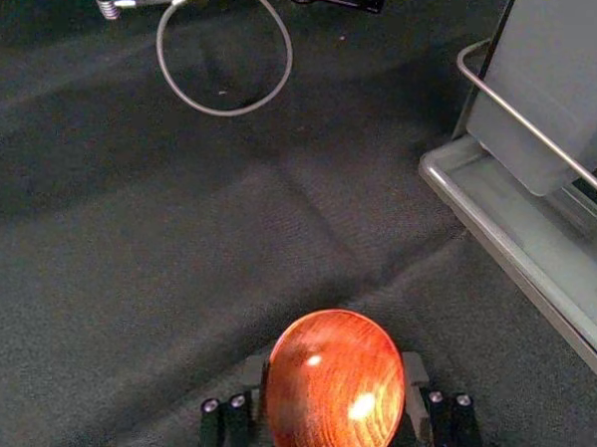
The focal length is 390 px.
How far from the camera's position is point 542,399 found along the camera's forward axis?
0.606 feet

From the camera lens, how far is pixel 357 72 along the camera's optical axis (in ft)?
1.05

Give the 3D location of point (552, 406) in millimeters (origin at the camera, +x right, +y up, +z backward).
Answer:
(121, -88, -183)

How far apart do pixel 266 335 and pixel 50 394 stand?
0.356ft

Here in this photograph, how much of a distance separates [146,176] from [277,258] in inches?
4.32

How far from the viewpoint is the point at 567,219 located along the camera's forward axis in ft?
0.75

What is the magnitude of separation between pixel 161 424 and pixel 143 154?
0.578 ft

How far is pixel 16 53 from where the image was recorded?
345 millimetres

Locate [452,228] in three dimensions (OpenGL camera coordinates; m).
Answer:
(0.095, -0.003, -0.238)

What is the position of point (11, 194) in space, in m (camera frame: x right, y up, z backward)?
(-0.189, 0.019, -0.259)

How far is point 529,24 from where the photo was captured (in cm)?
16.1

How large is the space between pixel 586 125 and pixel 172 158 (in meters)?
0.24

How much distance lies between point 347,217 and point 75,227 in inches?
6.64

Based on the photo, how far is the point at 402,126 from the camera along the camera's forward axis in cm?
28.6

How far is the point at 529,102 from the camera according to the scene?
17.6cm

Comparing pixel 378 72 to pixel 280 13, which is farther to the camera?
pixel 280 13

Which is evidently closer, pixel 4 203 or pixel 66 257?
pixel 66 257

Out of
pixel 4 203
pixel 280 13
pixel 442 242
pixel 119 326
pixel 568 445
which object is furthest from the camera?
pixel 280 13

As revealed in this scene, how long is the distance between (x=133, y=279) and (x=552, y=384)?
0.744 ft

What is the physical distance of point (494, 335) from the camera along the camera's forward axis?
20.2cm

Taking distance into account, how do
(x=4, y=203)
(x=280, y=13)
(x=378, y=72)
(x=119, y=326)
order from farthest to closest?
(x=280, y=13) > (x=378, y=72) > (x=4, y=203) > (x=119, y=326)

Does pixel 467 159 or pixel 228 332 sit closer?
pixel 228 332

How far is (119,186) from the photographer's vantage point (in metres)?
0.26
